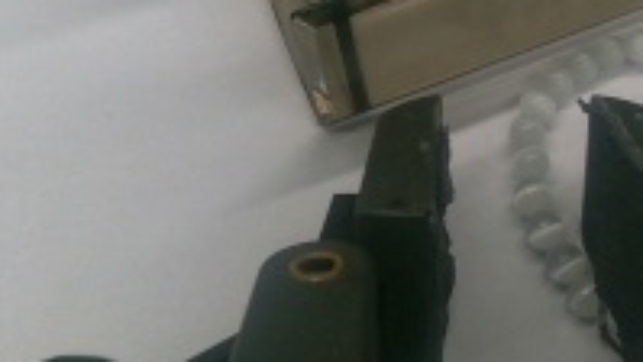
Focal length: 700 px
(1) How far does the camera sit from pixel [415, 85] in mm? No need to be exact. Digits only.
Solution: 117
(2) How far does the camera sit from pixel [476, 324] in mm? No need to be exact. Digits only.
Solution: 101
(3) How far does the camera sit from pixel [169, 137] in mm? No need to be exact. Digits only.
Solution: 125
(4) How far does the camera sit from pixel [66, 82] in mm? No need to be exact. Digits only.
Solution: 134
(5) How far does the camera sit from pixel [260, 192] in mm? No need to be exact. Digits only.
Solution: 117
(6) How far does the camera sit from pixel [273, 208] in mm? No need to be exact. Digits only.
Solution: 115
